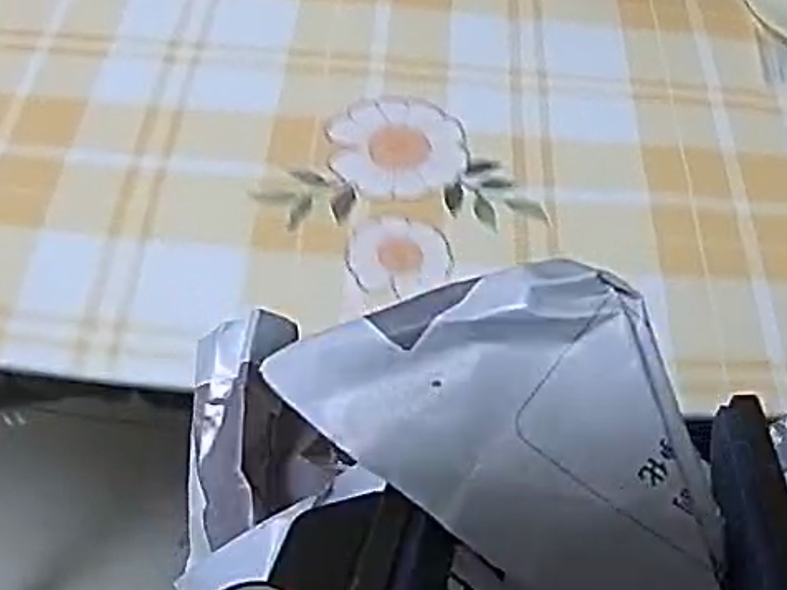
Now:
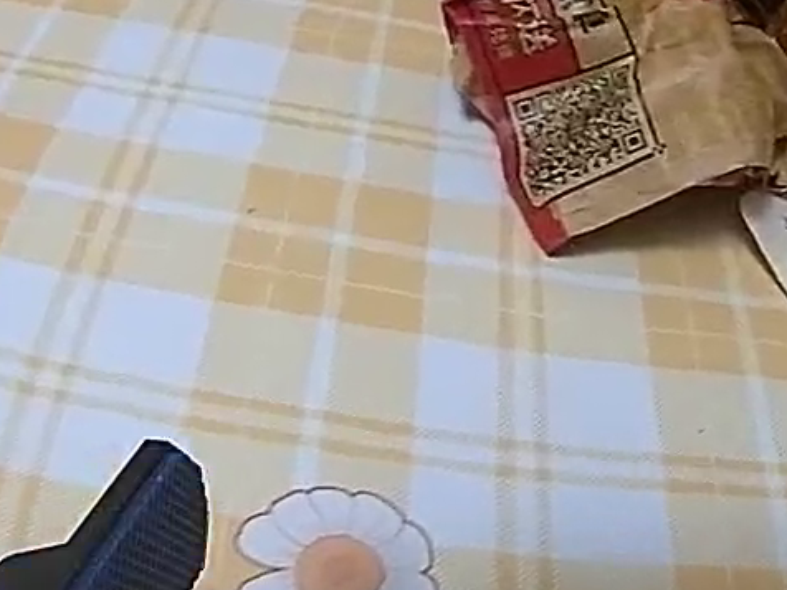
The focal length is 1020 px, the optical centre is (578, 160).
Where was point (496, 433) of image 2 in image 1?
[509, 66]
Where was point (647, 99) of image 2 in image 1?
out of view
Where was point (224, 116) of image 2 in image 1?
out of view
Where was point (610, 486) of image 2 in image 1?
[592, 97]
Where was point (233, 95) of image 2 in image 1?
out of view
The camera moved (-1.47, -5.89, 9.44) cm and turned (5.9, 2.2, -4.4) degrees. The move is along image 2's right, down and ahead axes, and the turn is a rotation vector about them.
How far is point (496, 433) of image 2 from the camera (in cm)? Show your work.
Same point in image 1: (509, 66)
Lens distortion: too large to triangulate
Depth by eye: about 21.9 cm
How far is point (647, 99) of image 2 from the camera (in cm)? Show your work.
Same point in image 1: out of view, so can't triangulate
Depth by eye: about 26.3 cm
